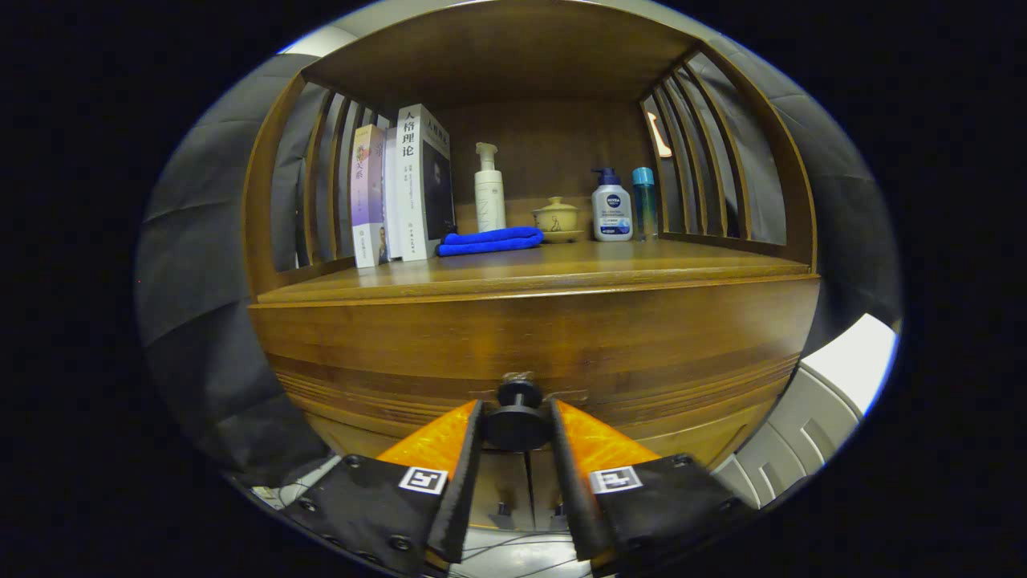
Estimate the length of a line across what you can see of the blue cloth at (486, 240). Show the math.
True size ≈ 13.3 cm
Edge pixels: (438, 246), (542, 235)
Apparent size = sqrt((542 - 438)^2 + (246 - 235)^2) = 105 px
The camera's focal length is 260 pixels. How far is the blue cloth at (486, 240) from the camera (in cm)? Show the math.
Depth = focal length * true size / apparent size = 260 * 13.3 / 105 = 32.9 cm
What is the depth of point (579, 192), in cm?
44.5
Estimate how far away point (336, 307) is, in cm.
13.7
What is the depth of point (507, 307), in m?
0.13
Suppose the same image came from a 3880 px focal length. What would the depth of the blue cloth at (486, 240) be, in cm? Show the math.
Depth = focal length * true size / apparent size = 3880 * 13.3 / 105 = 491.5 cm
